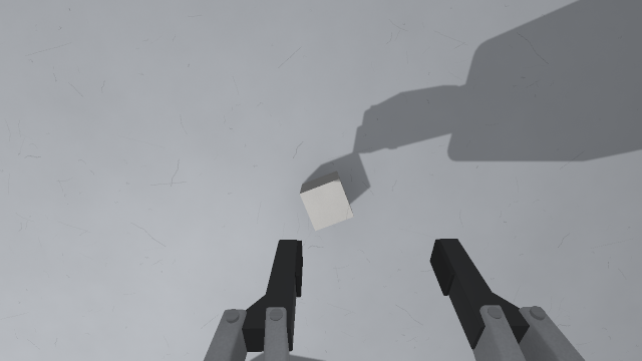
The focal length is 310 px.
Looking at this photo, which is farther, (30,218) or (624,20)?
(30,218)

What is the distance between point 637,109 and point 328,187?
8.57 inches

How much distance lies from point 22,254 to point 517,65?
37.8 centimetres

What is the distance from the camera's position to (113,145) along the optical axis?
0.706 feet

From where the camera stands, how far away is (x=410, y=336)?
0.250 m

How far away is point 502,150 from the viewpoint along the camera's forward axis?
0.217 meters

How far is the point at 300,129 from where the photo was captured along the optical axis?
0.213 meters

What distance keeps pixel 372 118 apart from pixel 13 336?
330 millimetres

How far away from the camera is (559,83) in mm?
207

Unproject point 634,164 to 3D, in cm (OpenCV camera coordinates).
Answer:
(22.2, -1.1, 21.9)

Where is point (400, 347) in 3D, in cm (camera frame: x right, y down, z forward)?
(6.5, 13.6, 25.2)

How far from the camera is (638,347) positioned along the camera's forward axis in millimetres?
253

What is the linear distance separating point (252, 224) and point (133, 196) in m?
0.087

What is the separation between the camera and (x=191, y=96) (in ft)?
0.683

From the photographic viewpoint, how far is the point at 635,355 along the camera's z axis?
0.254 metres

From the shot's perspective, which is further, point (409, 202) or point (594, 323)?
point (594, 323)

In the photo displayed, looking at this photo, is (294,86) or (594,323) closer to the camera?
(294,86)

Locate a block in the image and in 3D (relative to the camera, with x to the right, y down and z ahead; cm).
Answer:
(326, 201), at (0.4, 1.3, 19.7)
